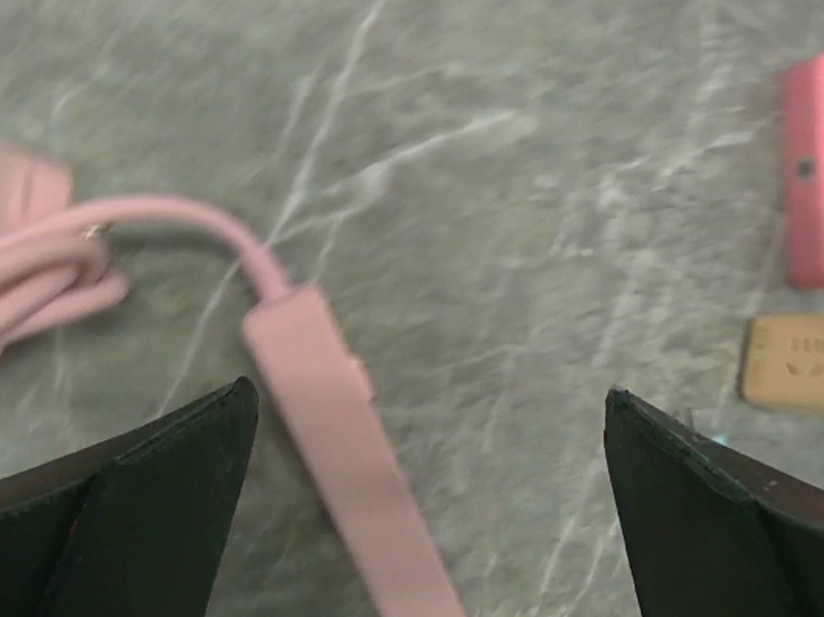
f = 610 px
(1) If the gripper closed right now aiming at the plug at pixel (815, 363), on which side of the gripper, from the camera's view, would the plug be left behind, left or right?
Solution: right
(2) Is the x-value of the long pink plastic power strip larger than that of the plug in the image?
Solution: no
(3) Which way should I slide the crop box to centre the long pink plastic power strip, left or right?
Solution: left
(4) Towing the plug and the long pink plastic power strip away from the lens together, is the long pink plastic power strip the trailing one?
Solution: yes
